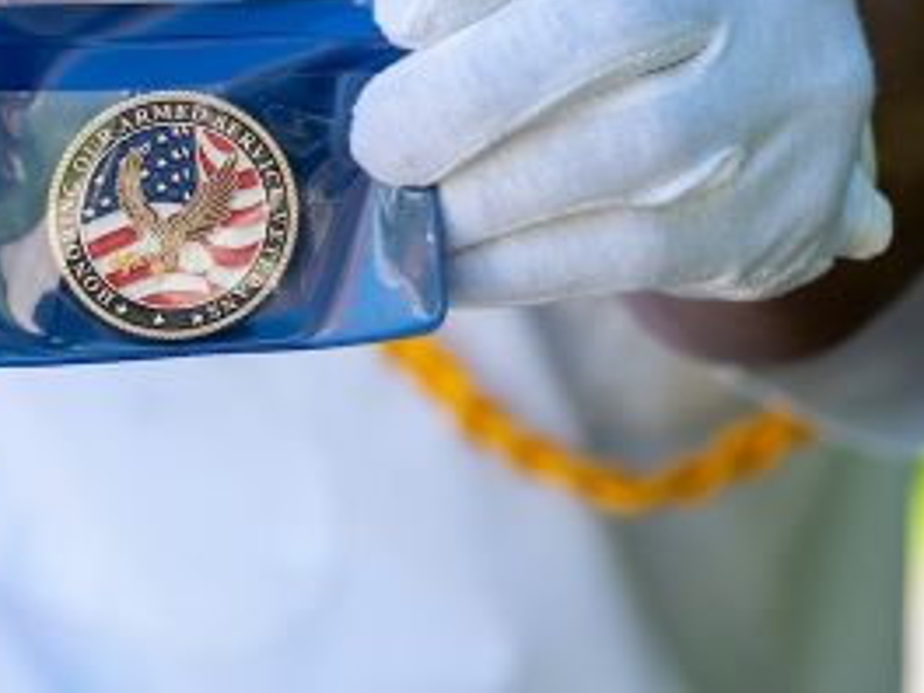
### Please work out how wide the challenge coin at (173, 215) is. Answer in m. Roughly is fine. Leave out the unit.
0.04

